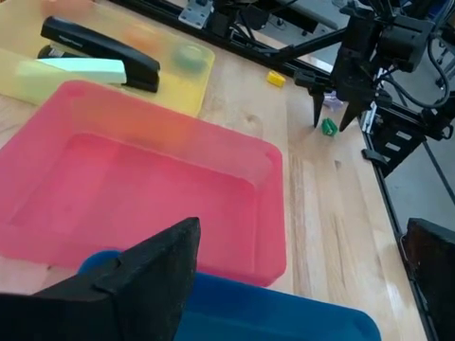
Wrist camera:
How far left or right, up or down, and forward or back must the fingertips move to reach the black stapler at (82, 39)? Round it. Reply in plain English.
To land the fingertips on the black stapler at (82, 39), translate the gripper 0.26 m to the left, 0.09 m up and 0.34 m forward.

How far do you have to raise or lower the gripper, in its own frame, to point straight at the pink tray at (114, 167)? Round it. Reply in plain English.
The up/down move of the end effector in its own frame that lines it up with the pink tray at (114, 167) is 0.06 m down.

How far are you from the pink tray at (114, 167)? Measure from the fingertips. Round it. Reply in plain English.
Measured from the fingertips, the pink tray at (114, 167) is 0.31 m away.

